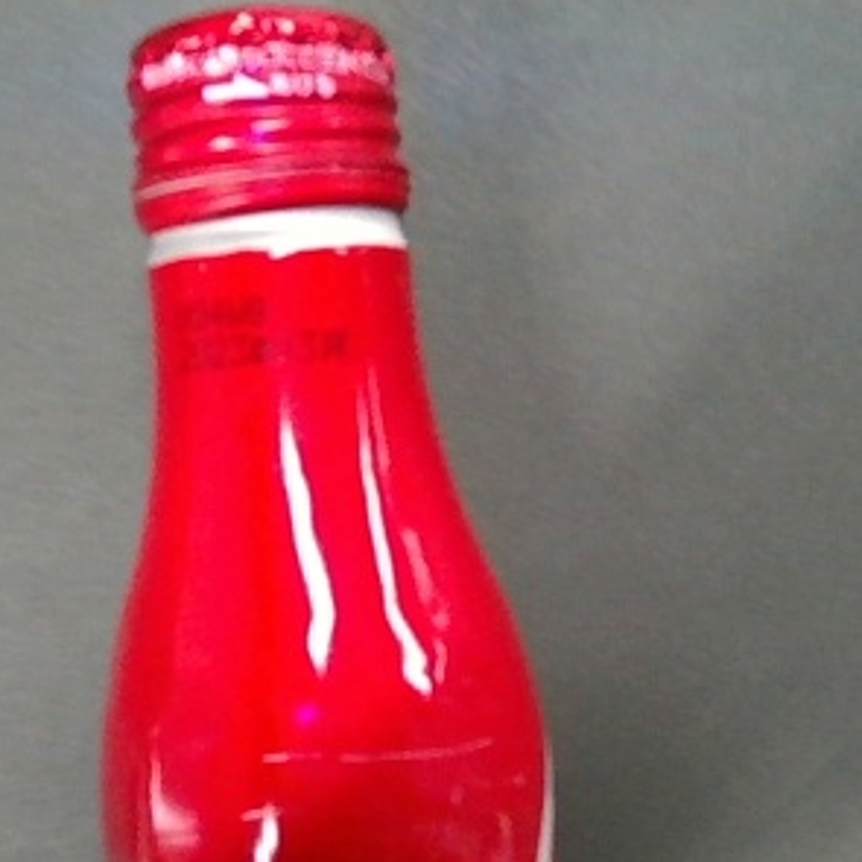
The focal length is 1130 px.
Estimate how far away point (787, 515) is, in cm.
15.6
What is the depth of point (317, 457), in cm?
9.3
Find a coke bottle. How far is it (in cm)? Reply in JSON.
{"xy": [328, 778], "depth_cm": 9.2}
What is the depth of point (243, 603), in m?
0.093
